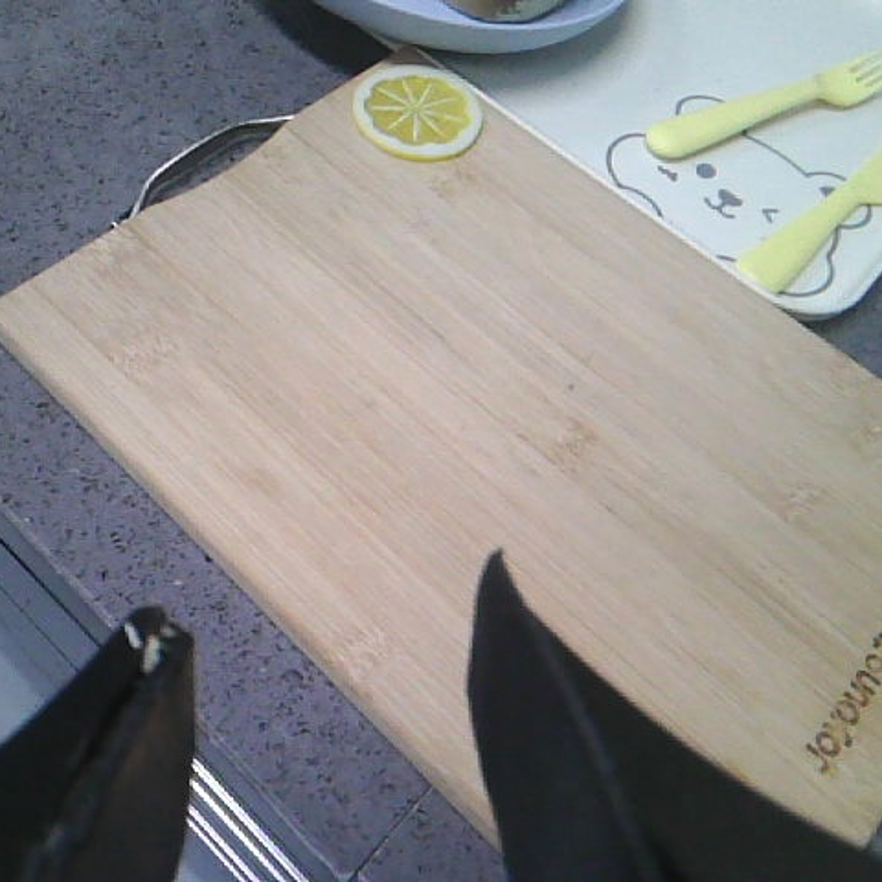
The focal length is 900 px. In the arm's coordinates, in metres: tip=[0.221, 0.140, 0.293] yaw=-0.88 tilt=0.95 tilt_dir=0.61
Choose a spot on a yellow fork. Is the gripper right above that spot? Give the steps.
Yellow fork: pixel (774, 107)
Where the gripper would land: (269, 857)
Offset right in the image: about 0.242 m
Offset up in the image: about 0.336 m
Image right, in the arm's axes = (cos(yaw), sin(yaw)) = (cos(-0.88), sin(-0.88)) = (0.637, -0.771)
Image up, in the arm's axes = (-sin(yaw), cos(yaw)) = (0.771, 0.637)
Move = offset right * image right + offset up * image up = 0.242 * (0.637, -0.771) + 0.336 * (0.771, 0.637) = (0.413, 0.027) m
Goal = tip + move = (0.221, 0.140) + (0.413, 0.027) = (0.634, 0.167) m
Length of the move = sqrt(0.413^2 + 0.027^2) = 0.414 m
Lined up (within 0.02 m)? 0.414 >= 0.02, so no
